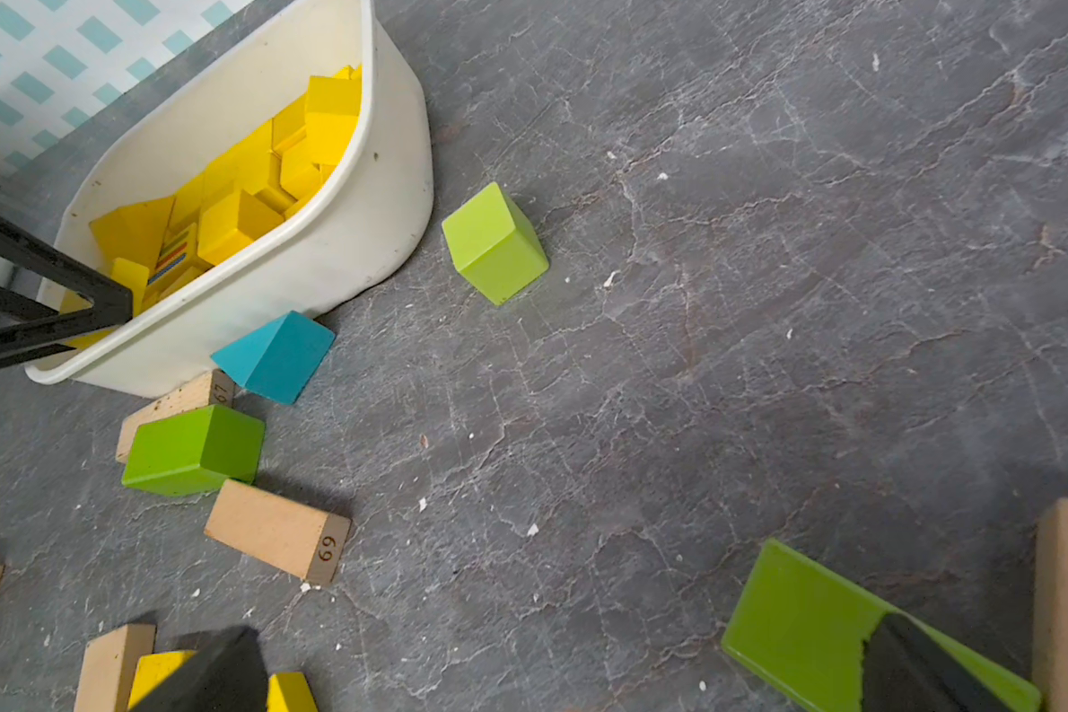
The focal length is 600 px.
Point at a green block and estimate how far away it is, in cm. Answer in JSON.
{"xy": [494, 246], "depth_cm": 24.1}
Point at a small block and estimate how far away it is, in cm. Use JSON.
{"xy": [297, 538], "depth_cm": 25.0}
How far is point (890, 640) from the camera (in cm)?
9.1
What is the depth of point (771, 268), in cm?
21.5
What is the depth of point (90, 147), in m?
0.625
